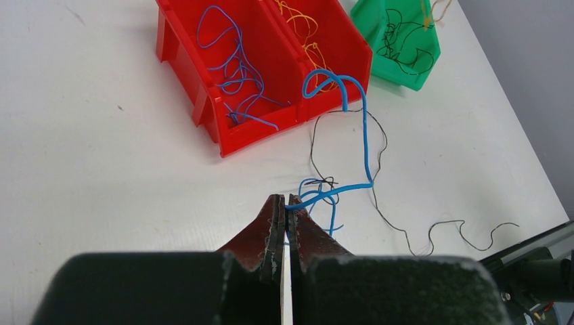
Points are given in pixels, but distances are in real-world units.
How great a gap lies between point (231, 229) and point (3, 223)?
18.9cm

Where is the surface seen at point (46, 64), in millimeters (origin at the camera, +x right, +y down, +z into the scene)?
(-247, -102, 293)

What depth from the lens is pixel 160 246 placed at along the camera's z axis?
0.279 m

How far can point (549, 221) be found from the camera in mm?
580

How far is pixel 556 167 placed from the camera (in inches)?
26.72

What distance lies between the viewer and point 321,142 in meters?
0.406

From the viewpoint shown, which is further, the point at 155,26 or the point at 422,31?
the point at 422,31

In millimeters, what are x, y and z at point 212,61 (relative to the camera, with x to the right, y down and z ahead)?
(-99, -132, 371)

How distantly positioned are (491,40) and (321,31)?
588 millimetres

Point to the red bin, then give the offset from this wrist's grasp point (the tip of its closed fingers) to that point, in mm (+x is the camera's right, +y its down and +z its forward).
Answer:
(223, 128), offset (-65, -54, 140)

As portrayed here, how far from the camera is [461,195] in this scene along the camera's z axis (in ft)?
1.620

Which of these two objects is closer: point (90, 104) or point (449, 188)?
point (90, 104)

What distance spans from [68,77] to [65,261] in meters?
0.183

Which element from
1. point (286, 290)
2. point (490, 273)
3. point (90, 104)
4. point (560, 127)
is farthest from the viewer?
point (560, 127)

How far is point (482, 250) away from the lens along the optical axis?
1.530 feet

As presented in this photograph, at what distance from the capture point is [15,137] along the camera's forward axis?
10.26 inches

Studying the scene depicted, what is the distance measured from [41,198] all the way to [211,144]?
16.1cm

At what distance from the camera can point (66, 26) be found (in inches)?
12.38
